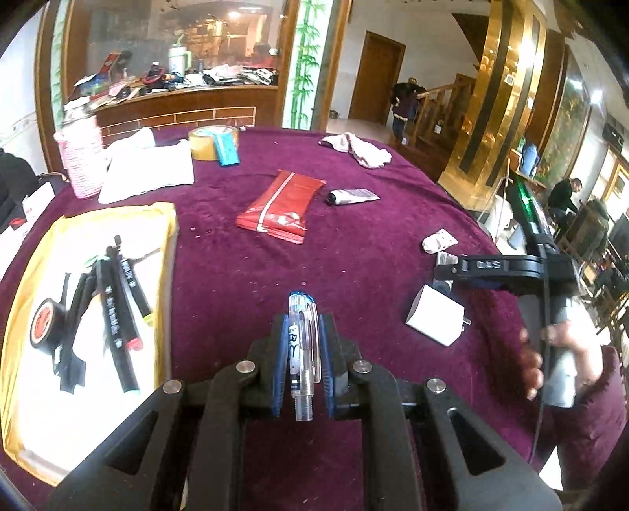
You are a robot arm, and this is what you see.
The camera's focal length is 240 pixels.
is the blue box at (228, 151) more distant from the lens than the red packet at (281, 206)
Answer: Yes.
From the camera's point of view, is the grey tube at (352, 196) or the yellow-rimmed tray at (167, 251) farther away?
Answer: The grey tube.
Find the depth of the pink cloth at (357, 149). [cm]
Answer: Roughly 53.2 cm.
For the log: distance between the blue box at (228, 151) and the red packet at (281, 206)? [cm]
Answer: Roughly 20.5 cm.
